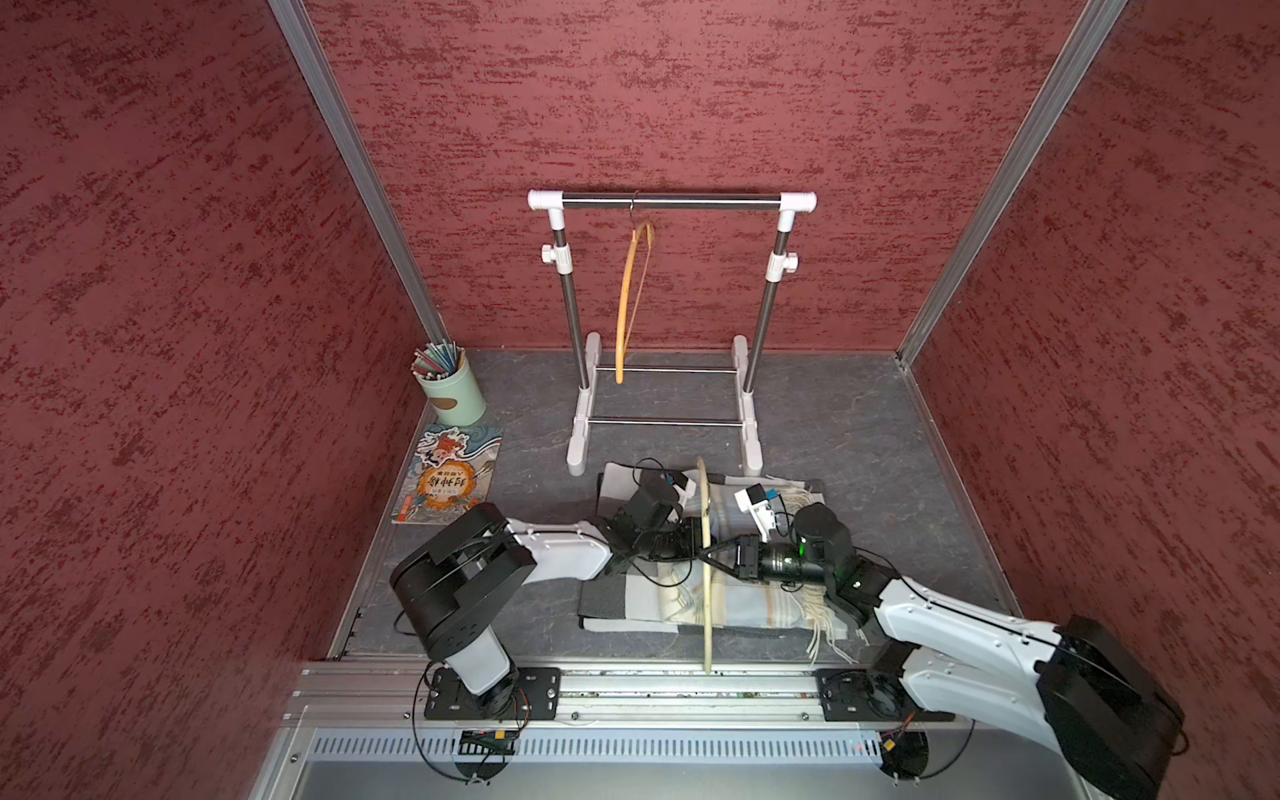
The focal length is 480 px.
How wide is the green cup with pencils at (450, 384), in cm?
11.4
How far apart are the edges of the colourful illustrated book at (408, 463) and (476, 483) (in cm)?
15.1
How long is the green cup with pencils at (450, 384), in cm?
19.3
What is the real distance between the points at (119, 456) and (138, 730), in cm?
30.2
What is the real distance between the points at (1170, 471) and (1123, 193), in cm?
39.9
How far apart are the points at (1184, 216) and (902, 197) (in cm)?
41.6
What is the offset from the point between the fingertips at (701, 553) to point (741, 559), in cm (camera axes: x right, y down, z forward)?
5.6, -0.9, -5.2
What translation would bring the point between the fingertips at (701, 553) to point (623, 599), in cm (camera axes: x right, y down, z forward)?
-12.8, 10.3, 6.9
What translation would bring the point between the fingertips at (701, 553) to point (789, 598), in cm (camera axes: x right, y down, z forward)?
15.6, 9.3, 5.2
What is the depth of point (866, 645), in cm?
80.3
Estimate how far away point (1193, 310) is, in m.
0.606
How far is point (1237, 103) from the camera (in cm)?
56.4
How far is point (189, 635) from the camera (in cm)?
58.3
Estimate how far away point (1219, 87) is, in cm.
58.2
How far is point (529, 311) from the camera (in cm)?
117.7
